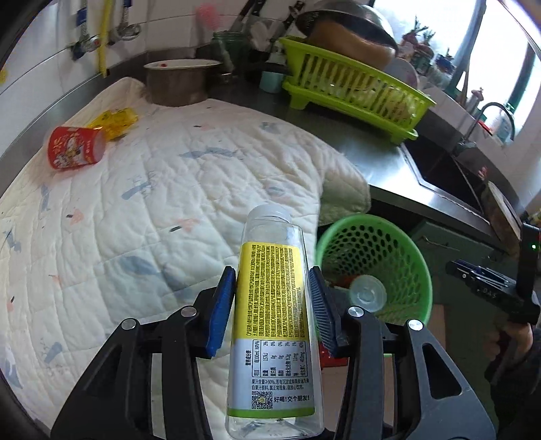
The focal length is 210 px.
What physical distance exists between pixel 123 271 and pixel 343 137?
477 mm

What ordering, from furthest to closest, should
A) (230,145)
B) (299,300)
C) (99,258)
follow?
(230,145), (99,258), (299,300)

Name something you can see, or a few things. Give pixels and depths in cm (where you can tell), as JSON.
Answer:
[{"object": "red can", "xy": [76, 147]}, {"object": "yellow crumpled wrapper", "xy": [113, 123], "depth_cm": 26.3}, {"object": "quilted white cloth", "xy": [141, 209], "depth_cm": 22.4}, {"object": "clear plastic bottle", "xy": [270, 322]}]

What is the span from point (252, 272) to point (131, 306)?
152 mm

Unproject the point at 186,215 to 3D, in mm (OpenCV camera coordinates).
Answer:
(-102, -4, 233)

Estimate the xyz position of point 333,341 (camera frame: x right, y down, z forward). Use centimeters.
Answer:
(2.2, 4.4, 6.3)

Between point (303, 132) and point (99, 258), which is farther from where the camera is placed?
point (303, 132)

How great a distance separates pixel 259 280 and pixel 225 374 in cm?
12.1

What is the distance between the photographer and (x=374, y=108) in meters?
0.427

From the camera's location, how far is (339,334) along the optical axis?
6.5 centimetres

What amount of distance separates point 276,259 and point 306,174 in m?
0.219

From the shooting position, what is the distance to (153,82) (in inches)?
12.97

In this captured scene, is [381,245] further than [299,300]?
Yes

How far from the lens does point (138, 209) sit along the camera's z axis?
0.731 ft

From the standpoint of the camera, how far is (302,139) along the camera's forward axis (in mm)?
365

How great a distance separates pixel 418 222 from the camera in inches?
17.04

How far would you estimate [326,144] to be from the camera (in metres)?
0.385

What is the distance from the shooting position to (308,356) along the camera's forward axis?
0.244 feet
